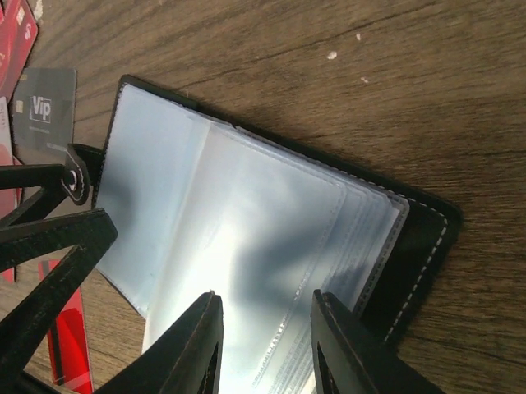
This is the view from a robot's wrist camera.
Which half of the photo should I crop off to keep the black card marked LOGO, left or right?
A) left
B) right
B)

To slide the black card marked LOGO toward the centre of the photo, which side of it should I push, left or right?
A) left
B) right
A)

